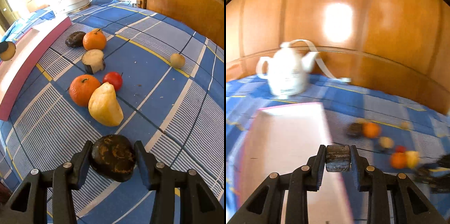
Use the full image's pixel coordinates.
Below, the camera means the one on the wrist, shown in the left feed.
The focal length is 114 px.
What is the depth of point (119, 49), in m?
0.180
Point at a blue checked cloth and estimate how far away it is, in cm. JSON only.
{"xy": [198, 113], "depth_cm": 13.2}
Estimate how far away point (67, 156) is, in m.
0.126
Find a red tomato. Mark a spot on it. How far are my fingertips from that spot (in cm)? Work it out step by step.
Where the fingertips would meet: pixel (114, 144), depth ≈ 12.9 cm
Red tomato: pixel (112, 80), depth ≈ 13.6 cm
Ahead = object depth - fingertip depth = 13.6 - 12.9 = 0.7 cm
Right of the fingertips ≈ -0.2 cm
Down from the fingertips ≈ -7.7 cm
Total distance = √(ahead² + right² + down²) = √(0.7² + (-0.2)² + (-7.7)²) = 7.7 cm
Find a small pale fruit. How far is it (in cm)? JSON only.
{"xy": [177, 61], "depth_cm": 14.7}
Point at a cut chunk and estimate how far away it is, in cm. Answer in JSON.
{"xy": [93, 59], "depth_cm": 14.7}
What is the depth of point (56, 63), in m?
0.179
